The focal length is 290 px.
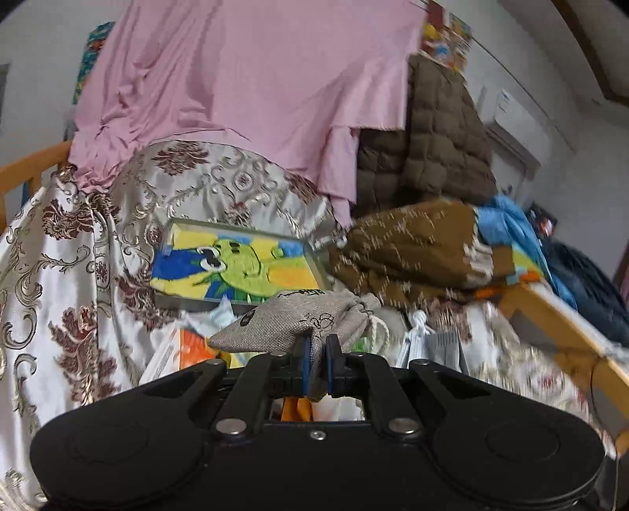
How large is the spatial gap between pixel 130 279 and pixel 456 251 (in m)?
0.661

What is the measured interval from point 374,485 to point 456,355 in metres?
0.511

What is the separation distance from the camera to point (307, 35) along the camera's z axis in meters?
0.900

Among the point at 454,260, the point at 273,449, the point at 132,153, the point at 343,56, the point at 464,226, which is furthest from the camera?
the point at 343,56

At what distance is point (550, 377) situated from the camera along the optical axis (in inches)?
15.09

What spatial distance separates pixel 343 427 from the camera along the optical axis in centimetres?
6.1

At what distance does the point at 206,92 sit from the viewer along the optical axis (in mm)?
869

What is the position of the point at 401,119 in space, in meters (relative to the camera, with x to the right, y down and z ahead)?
(0.264, -0.490, 0.830)

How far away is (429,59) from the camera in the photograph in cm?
81.3

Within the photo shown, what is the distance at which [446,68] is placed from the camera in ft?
2.698

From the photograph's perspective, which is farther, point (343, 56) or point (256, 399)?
point (343, 56)

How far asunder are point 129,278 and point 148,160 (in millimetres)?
415

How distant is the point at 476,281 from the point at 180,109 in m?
1.109

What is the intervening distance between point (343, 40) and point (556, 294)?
3.904 ft

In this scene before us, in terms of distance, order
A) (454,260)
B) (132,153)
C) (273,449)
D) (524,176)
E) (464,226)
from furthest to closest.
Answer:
(524,176)
(132,153)
(464,226)
(454,260)
(273,449)

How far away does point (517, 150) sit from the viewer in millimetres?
1543

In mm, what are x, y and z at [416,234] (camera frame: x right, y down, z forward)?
(223, -86, 643)

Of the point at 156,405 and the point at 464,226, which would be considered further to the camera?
the point at 464,226

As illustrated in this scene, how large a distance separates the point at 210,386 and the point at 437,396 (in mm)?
65

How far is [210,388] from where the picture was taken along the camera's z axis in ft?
0.258

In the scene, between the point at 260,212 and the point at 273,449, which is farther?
the point at 260,212

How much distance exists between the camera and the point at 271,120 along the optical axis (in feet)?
3.331

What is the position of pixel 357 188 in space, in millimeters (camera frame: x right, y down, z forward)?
(126, -273, 937)
